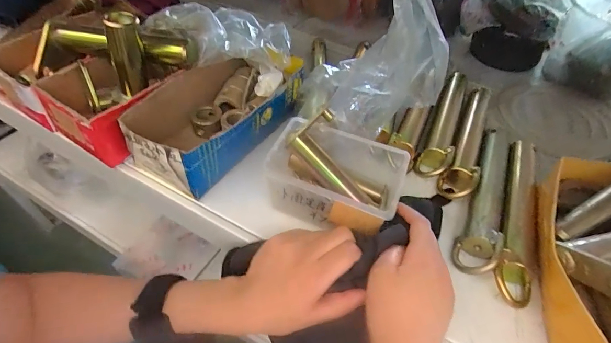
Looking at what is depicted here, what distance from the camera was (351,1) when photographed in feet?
2.03

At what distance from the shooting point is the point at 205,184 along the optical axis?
14.27 inches

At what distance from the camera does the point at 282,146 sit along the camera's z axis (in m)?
0.34

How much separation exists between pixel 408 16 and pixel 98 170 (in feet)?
2.00

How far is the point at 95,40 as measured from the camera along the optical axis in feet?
1.32

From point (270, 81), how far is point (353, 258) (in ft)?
0.76

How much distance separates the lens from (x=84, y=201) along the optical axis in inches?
28.77

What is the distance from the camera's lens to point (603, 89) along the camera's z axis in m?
0.49

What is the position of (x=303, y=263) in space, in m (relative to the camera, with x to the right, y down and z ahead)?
(-0.002, 0.077, 0.285)

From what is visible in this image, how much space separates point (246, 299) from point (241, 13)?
0.36 m

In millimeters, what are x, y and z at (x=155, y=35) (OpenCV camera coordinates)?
(-178, -161, 406)

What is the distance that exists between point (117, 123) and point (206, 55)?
13.3cm

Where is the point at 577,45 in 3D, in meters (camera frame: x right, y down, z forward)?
(0.389, -0.180, 0.490)

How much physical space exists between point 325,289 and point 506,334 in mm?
165

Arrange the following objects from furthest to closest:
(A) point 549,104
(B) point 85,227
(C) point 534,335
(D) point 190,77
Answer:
(B) point 85,227, (A) point 549,104, (D) point 190,77, (C) point 534,335

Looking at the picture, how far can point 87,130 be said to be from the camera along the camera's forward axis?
35.4 cm

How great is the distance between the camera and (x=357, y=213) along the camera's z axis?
0.996ft

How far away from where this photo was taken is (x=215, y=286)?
320 mm

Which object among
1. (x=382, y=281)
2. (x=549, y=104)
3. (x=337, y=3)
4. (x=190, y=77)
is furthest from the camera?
(x=337, y=3)

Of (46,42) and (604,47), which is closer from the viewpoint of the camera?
(46,42)

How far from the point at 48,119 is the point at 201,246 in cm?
34.1

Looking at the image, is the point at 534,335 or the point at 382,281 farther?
the point at 534,335

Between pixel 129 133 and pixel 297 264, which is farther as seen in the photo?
pixel 129 133
